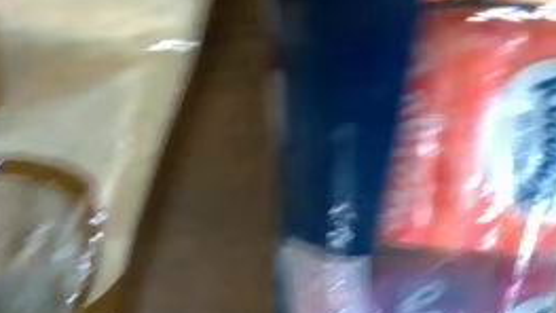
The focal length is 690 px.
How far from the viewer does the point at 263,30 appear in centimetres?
18.9

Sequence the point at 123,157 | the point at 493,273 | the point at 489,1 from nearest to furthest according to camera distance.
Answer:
1. the point at 489,1
2. the point at 493,273
3. the point at 123,157

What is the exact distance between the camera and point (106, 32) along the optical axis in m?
0.148

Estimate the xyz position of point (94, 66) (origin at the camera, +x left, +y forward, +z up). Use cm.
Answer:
(3.9, 15.5, 1.9)

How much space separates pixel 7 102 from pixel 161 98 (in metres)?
0.033

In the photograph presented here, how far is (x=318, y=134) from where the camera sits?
14.2cm

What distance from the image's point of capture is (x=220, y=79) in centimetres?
19.4

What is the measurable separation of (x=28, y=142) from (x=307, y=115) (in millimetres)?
63

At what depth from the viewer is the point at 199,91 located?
19.5 centimetres

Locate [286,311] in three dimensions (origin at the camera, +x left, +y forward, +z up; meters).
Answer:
(-0.002, 0.158, -0.036)

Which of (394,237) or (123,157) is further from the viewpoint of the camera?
(123,157)

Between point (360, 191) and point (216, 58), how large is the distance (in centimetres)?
6.9

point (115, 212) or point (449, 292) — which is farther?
point (115, 212)

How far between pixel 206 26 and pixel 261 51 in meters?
0.016

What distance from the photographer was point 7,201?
0.166 metres

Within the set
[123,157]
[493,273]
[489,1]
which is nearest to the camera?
[489,1]

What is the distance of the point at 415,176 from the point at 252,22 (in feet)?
0.231

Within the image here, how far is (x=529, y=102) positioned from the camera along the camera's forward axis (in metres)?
0.137

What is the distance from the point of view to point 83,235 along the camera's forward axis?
0.605 ft

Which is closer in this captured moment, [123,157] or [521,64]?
[521,64]

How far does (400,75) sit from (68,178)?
0.085 m

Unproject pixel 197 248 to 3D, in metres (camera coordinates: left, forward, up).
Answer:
(0.024, 0.213, -0.028)

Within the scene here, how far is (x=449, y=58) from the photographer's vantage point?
0.133m
